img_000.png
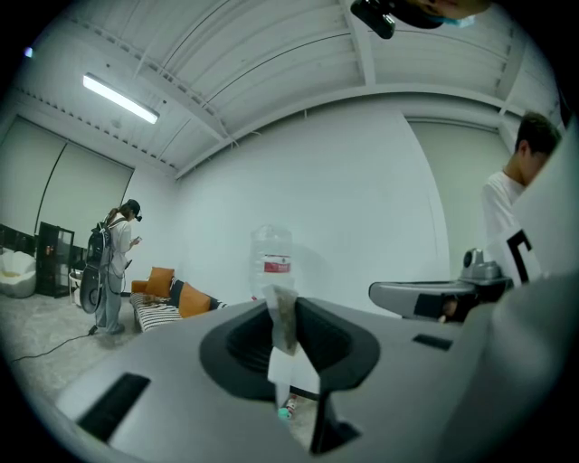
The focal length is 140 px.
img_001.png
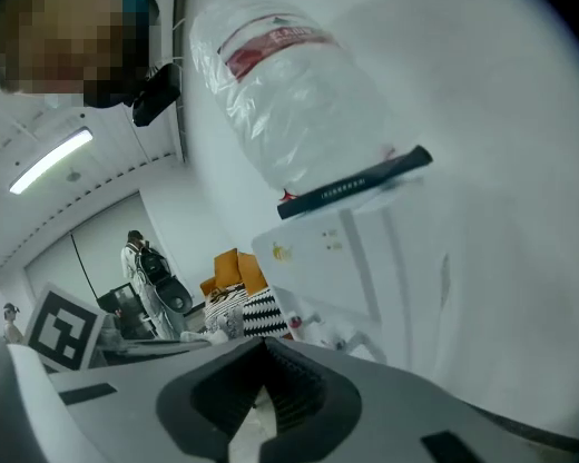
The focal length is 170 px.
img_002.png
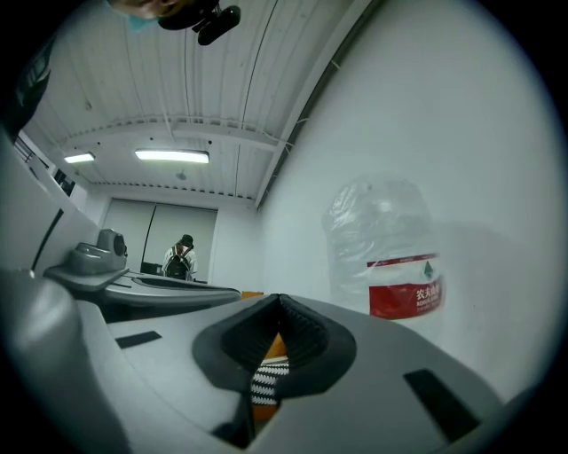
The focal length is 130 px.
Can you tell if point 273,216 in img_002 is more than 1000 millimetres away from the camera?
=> Yep
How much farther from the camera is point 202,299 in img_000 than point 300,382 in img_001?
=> 1060 millimetres
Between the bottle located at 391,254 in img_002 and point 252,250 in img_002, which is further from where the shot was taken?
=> Point 252,250 in img_002
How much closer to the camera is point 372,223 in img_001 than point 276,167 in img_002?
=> 2016 millimetres
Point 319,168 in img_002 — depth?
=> 945 millimetres
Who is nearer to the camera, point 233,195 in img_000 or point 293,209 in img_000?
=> Point 293,209 in img_000
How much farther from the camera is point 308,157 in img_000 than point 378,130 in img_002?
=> 675 millimetres
